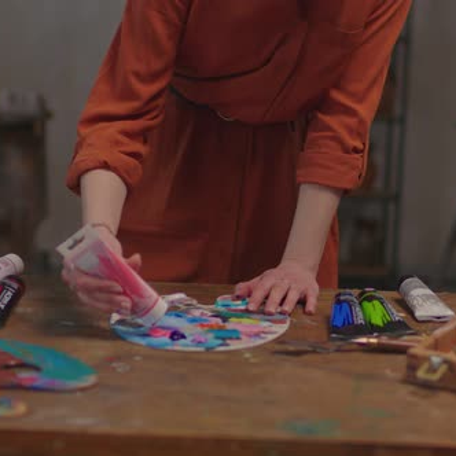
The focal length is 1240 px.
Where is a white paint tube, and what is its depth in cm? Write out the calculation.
Pixel: (423, 300)
Endpoints: (399, 279), (447, 320)
Size in pixels = sqrt((447 - 399)^2 + (320 - 279)^2) = 63 px
Physical size ≈ 10.7 cm
Depth = focal length * physical size / size in pixels = 1240 * 10.7 / 63 = 210.6 cm
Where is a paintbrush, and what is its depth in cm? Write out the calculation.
Pixel: (350, 345)
Endpoints: (274, 352), (422, 339)
Size in pixels = sqrt((422 - 274)^2 + (352 - 339)^2) = 149 px
Physical size ≈ 22.4 cm
Depth = focal length * physical size / size in pixels = 1240 * 22.4 / 149 = 186.4 cm
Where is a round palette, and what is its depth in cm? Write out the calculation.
Pixel: (205, 328)
Endpoints: (114, 331), (289, 326)
Size in pixels = sqrt((289 - 114)^2 + (331 - 326)^2) = 175 px
Physical size ≈ 27.2 cm
Depth = focal length * physical size / size in pixels = 1240 * 27.2 / 175 = 192.7 cm
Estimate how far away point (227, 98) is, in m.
2.408
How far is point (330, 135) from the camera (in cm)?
229.6
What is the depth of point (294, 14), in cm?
225.8
